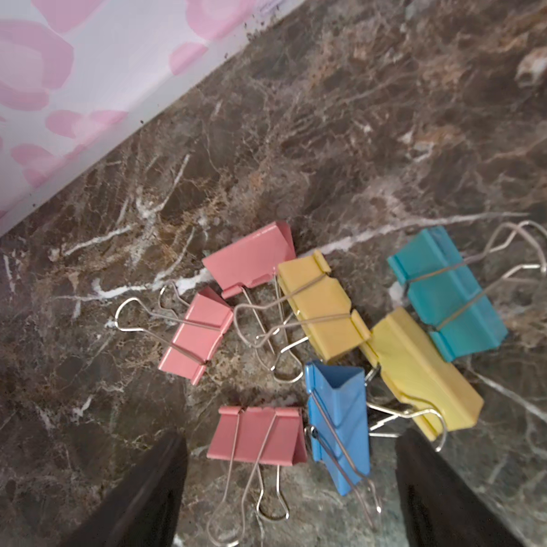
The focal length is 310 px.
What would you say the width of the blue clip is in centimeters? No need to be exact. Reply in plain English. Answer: I'd estimate 3 cm.
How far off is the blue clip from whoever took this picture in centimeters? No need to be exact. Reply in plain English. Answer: It's about 13 cm away.
